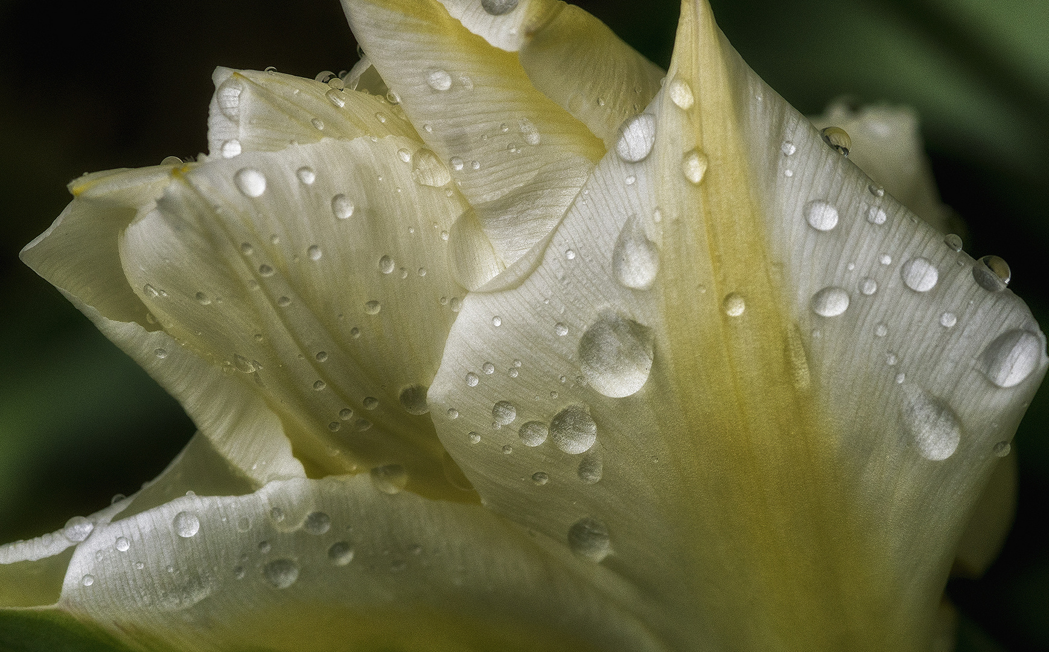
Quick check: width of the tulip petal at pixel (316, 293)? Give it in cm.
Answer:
2.4 centimetres
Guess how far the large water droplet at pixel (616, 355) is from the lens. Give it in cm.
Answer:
10.2 centimetres
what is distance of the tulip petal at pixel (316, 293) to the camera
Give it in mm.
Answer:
109 millimetres
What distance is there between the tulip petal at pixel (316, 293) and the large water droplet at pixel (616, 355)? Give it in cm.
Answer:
2.4 centimetres
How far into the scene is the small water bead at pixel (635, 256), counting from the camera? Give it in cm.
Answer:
10.0 centimetres
